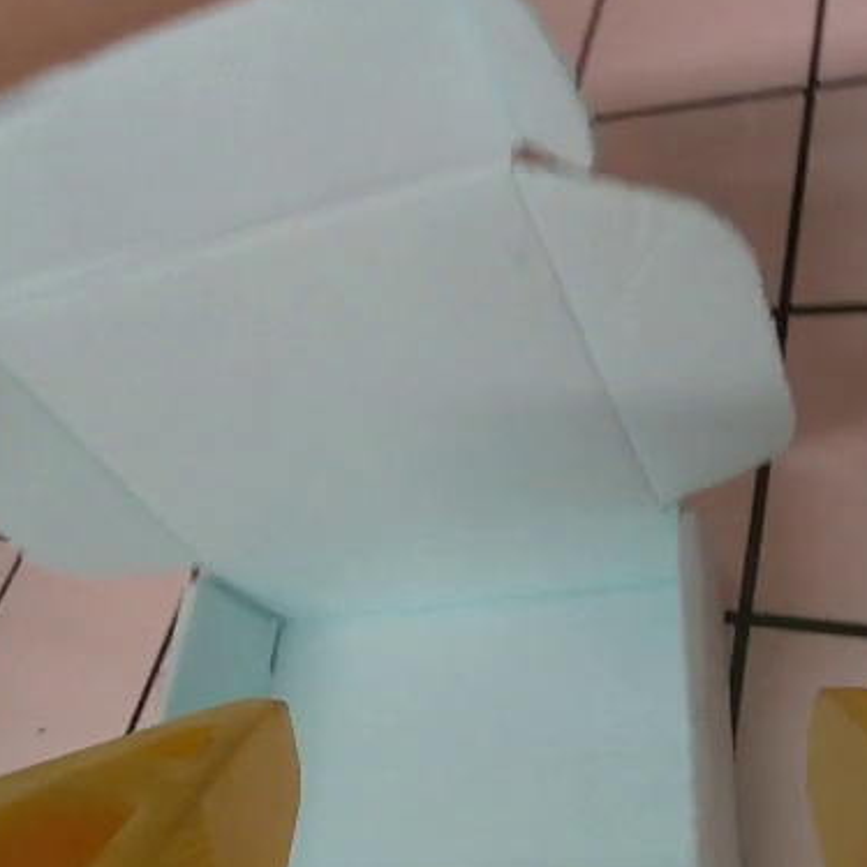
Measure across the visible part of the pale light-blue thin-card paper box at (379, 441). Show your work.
Physical span ≈ 21.5 cm
Opposite edges: (56, 71), (737, 852)
Span in the image = √((737 - 56)² + (852 - 71)²) = 1036 px
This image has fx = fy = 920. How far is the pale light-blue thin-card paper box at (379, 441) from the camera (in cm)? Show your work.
Distance = focal length × physical span / span in the image = 920 × 21.5 / 1036 = 19.1 cm
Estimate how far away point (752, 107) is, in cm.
34.0
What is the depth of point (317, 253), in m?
0.187
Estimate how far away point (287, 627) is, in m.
0.302
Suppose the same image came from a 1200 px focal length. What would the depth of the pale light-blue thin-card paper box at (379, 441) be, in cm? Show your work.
Distance = focal length × physical span / span in the image = 1200 × 21.5 / 1036 = 24.9 cm
